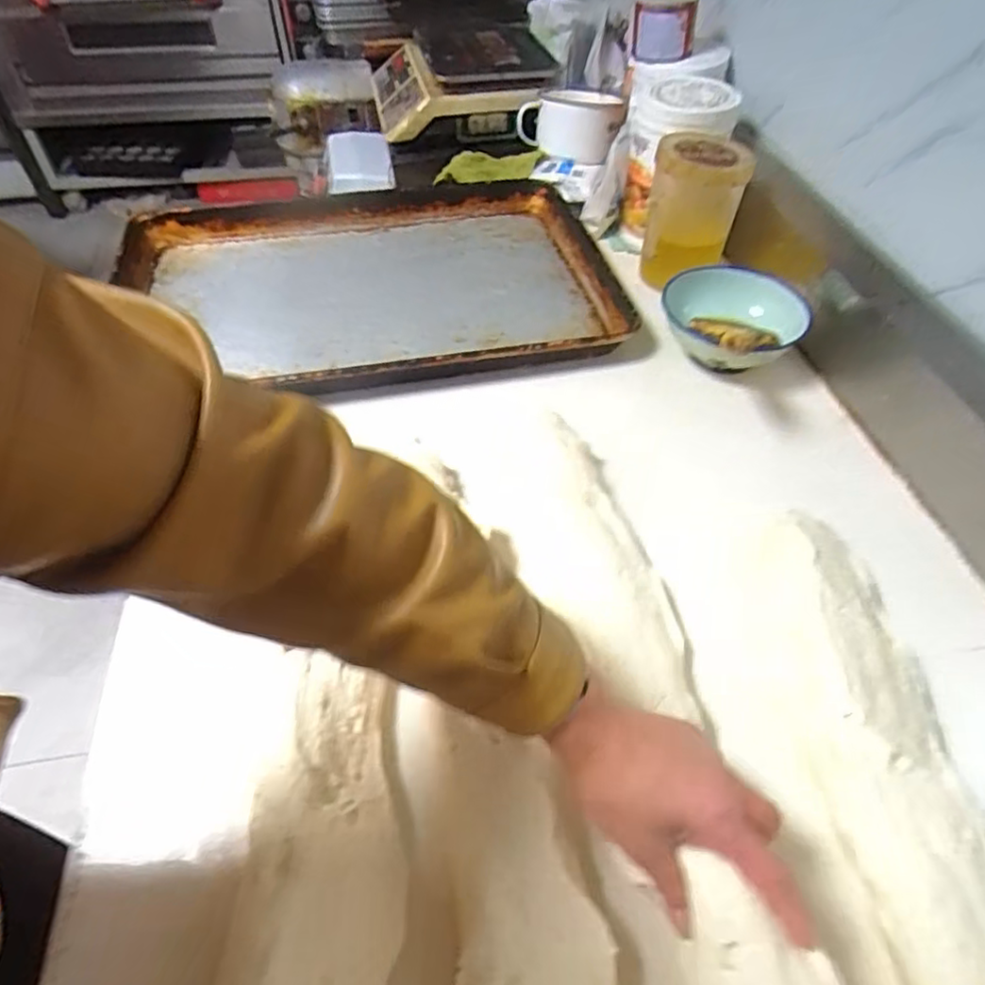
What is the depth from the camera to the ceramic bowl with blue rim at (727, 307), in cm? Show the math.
Edge pixels: (665, 318), (812, 318)
Physical size across the view ≈ 16.8 cm
Apparent size = 812 − 665 = 147 px
Focal length ≈ 640 px
Distance from the camera = focal length × physical size ÷ apparent size = 640 × 16.8 ÷ 147 = 73.1 cm
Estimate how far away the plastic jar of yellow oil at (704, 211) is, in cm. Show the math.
Edge pixels: (686, 132), (660, 291)
Physical size across the view ≈ 20.3 cm
Apparent size = √((686 − 660)² + (291 − 132)²) = 161 px
Distance from the camera = focal length × physical size ÷ apparent size = 640 × 20.3 ÷ 161 = 80.7 cm
